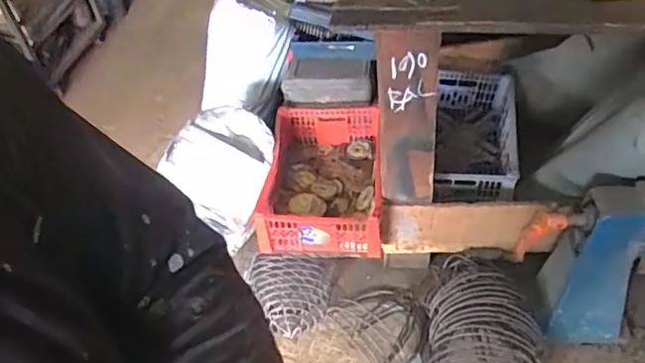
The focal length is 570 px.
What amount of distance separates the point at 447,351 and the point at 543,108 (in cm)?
97.7

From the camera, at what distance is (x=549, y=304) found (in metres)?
1.355

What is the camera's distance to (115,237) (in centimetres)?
29.8

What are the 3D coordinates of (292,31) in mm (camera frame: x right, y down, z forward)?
(-90, -449, 1697)

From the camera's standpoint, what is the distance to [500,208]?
1.358 metres

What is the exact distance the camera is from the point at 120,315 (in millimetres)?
285

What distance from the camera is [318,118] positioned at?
1670mm

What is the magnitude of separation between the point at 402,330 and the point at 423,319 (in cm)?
6.8

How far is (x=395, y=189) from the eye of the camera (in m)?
1.376

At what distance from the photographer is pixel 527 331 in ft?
4.206

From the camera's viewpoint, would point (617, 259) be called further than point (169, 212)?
Yes

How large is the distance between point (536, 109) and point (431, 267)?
2.471ft

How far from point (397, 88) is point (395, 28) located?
6.57 inches

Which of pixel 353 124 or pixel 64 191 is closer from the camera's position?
pixel 64 191

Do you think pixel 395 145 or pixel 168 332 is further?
pixel 395 145

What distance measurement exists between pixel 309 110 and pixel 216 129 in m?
0.302

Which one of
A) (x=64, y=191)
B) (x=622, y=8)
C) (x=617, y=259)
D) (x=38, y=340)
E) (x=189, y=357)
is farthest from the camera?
(x=617, y=259)

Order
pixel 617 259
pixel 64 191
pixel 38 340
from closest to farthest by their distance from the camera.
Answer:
pixel 38 340, pixel 64 191, pixel 617 259

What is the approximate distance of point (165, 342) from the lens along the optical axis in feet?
1.037

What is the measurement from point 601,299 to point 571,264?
4.11 inches

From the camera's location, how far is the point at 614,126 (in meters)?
1.179

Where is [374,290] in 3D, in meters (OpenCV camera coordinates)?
(0.140, 0.291, 1.523)

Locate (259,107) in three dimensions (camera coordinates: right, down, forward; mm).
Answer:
(-190, -223, 1709)
